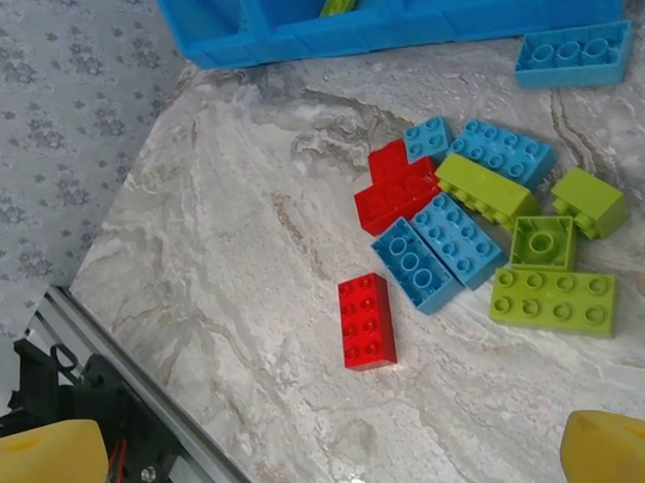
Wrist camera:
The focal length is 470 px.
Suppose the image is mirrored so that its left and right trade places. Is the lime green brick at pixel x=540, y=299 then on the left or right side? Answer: left
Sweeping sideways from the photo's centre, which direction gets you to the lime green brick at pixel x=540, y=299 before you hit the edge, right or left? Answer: right
